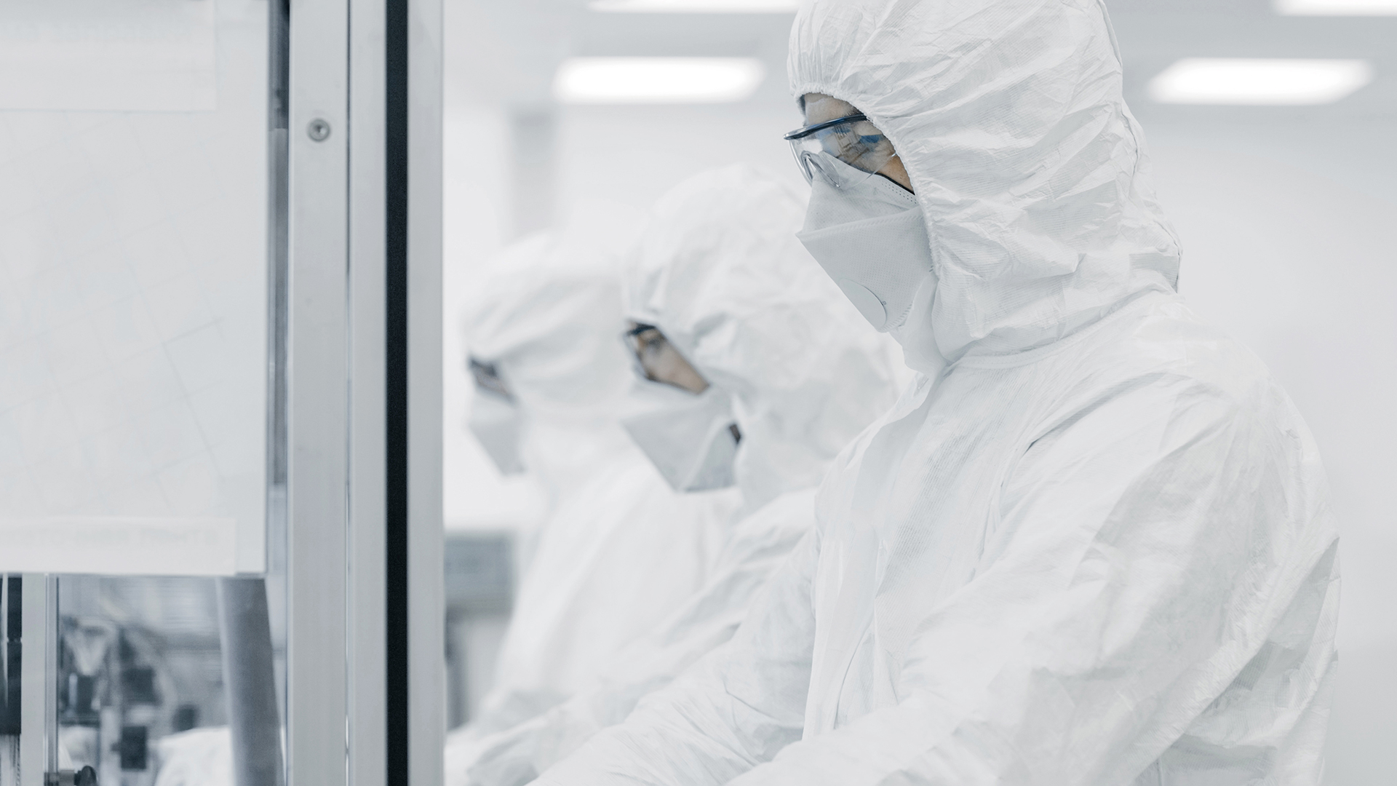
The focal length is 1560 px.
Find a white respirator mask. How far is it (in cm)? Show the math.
Pixel: (874, 255)
Endpoints: (821, 154), (939, 370)
Apparent size = sqrt((939 - 821)^2 + (370 - 154)^2) = 246 px
True size: about 15.2 cm
Distance = focal length * true size / apparent size = 1560 * 15.2 / 246 = 96.4 cm
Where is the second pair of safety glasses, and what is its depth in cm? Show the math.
Pixel: (840, 147)
Endpoints: (791, 150), (891, 144)
Apparent size = sqrt((891 - 791)^2 + (150 - 144)^2) = 100 px
True size: about 6.2 cm
Distance = focal length * true size / apparent size = 1560 * 6.2 / 100 = 96.7 cm
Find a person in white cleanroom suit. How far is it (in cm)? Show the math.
Pixel: (774, 410)
Endpoints: (531, 779), (800, 196)
Apparent size = sqrt((800 - 531)^2 + (779 - 196)^2) = 642 px
True size: about 60.2 cm
Distance = focal length * true size / apparent size = 1560 * 60.2 / 642 = 146.3 cm
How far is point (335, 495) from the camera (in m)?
0.837
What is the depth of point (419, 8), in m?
0.850
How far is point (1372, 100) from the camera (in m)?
1.662
